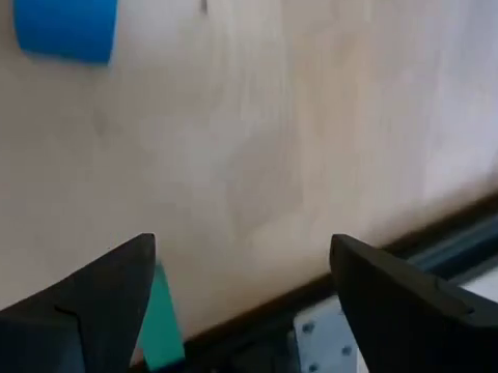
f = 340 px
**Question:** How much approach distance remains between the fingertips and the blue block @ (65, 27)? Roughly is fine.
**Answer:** ~2 centimetres

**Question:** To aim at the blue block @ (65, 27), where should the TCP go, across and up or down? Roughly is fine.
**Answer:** 6 centimetres left, 7 centimetres up

